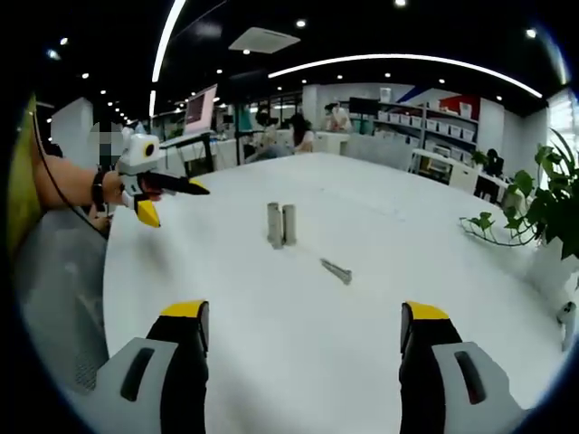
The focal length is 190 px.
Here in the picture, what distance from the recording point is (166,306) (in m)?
0.184

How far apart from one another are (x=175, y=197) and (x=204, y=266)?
37.3 cm

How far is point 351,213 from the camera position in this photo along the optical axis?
0.425 meters

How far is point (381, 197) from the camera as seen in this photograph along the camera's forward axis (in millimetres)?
520

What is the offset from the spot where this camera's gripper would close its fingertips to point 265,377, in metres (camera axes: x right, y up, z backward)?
(-0.033, -0.080, -0.004)

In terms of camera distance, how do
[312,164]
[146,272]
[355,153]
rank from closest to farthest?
[146,272] → [312,164] → [355,153]

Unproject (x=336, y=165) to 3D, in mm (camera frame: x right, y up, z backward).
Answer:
(189, 271, -889)

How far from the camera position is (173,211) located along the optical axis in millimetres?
427

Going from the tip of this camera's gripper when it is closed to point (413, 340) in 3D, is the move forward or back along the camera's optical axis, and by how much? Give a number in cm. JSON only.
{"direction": "back", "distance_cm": 7.1}

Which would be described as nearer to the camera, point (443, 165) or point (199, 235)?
point (199, 235)

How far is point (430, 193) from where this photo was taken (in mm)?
597

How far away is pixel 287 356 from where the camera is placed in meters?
0.151

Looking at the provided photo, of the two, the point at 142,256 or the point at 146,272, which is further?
the point at 142,256

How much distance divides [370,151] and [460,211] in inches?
27.49

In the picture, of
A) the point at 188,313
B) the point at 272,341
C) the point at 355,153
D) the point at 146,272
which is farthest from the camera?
the point at 355,153

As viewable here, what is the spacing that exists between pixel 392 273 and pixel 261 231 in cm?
23.5

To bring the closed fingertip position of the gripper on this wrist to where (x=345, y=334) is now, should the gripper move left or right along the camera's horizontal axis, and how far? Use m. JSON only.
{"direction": "right", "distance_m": 0.045}

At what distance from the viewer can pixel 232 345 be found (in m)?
0.156

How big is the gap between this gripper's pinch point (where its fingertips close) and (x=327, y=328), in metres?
0.081

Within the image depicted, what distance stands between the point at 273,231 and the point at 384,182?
0.532m

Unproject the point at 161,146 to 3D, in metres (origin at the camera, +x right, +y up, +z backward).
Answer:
(-0.572, 0.311, -0.613)

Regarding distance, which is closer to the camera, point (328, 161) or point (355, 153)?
point (328, 161)

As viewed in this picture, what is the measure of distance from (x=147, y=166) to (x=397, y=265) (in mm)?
435

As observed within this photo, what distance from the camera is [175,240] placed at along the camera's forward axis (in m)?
0.312

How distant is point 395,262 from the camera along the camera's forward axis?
0.274m

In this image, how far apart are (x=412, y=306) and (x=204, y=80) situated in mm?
6001

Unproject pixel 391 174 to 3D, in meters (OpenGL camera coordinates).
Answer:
(0.438, 0.221, -0.810)
